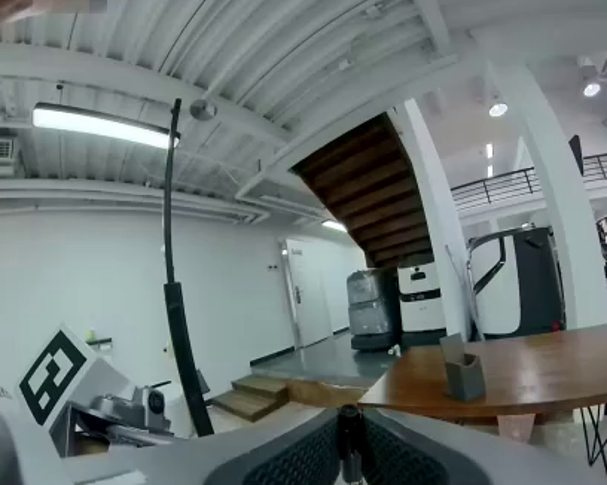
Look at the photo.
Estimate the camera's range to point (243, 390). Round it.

Around 2.4 metres.

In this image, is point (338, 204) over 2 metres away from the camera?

Yes.

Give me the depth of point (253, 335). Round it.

Around 3.2 metres.

